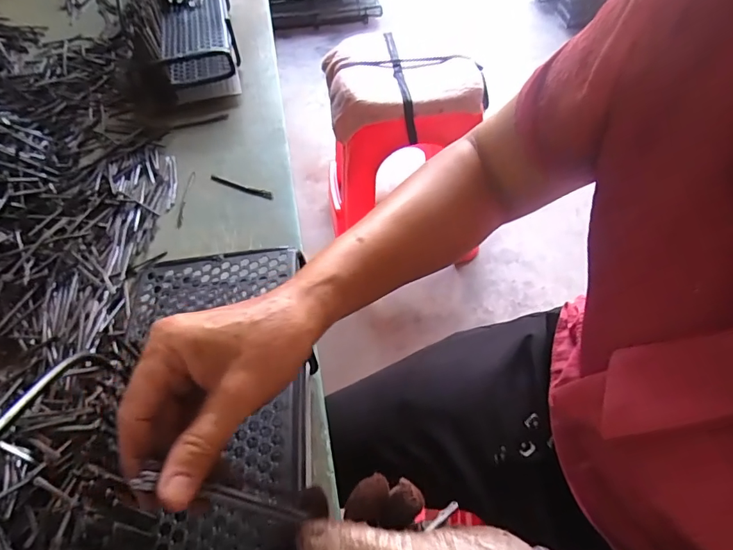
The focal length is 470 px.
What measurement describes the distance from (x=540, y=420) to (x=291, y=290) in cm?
27.5

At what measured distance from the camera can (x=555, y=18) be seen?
2.24 meters

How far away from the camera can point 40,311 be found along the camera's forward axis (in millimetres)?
484

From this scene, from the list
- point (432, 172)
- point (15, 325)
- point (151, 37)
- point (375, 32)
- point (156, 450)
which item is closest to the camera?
point (156, 450)

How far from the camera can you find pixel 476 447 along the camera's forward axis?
0.43 meters

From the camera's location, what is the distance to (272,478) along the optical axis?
30.5cm

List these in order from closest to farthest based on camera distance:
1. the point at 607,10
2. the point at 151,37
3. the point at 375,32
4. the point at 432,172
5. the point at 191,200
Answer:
the point at 607,10
the point at 432,172
the point at 191,200
the point at 151,37
the point at 375,32

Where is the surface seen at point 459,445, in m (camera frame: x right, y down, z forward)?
(0.087, 0.158, 0.434)

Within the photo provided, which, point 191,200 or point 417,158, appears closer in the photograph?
point 191,200

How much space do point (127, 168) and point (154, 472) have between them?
525 millimetres

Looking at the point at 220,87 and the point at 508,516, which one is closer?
the point at 508,516

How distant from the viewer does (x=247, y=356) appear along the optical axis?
0.770ft

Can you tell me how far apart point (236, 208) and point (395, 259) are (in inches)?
13.07

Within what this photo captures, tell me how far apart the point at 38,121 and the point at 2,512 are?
547 mm

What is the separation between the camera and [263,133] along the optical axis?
684mm

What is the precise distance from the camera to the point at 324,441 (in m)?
0.40

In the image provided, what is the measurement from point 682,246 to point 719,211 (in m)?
0.02

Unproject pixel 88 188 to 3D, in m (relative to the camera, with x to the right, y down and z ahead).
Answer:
(-0.356, -0.111, 0.598)

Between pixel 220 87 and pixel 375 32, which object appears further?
pixel 375 32

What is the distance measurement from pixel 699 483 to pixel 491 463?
19.7 cm

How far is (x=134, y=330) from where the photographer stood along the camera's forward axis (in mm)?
396

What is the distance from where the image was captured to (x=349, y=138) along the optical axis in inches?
39.56

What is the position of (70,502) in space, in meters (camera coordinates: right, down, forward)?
(-0.228, 0.176, 0.360)
